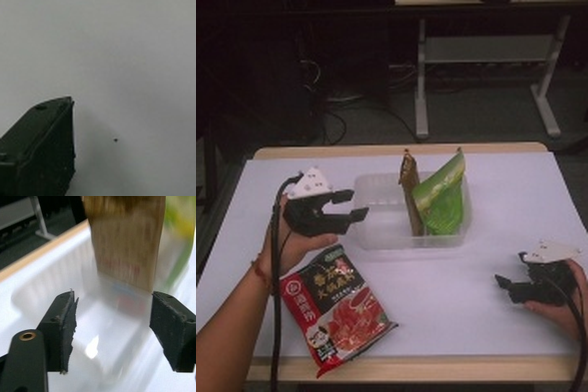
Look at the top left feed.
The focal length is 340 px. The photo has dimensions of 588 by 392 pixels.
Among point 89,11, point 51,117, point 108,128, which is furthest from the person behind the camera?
point 89,11

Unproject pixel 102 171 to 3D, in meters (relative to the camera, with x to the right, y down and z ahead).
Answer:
(0.002, 0.023, 0.111)

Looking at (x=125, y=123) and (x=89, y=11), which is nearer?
(x=125, y=123)

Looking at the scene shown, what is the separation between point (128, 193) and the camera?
10.7cm

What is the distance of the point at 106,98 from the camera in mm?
125

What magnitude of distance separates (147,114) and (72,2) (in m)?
0.062

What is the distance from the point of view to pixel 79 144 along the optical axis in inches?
4.59

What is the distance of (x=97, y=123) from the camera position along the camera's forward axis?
0.120 meters

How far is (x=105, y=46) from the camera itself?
13.7 cm

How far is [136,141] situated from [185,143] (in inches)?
0.66

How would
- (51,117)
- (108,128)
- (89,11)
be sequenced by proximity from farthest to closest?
(89,11) → (108,128) → (51,117)

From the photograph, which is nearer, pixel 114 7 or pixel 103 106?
pixel 103 106

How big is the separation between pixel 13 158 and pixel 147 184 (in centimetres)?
5.6

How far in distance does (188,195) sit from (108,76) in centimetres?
5.2

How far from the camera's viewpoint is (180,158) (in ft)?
0.365

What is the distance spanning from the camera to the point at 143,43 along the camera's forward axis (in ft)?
0.448

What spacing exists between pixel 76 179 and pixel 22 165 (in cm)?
4.9

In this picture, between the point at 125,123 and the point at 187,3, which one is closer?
the point at 125,123

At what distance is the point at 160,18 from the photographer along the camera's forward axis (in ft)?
0.470

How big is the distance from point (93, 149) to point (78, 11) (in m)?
0.062

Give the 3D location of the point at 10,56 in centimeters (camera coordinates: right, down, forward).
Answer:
(-3.2, -1.6, 13.6)

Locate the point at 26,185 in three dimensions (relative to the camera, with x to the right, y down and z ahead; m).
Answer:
(-0.013, 0.016, 0.065)

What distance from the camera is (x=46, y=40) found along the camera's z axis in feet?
0.457
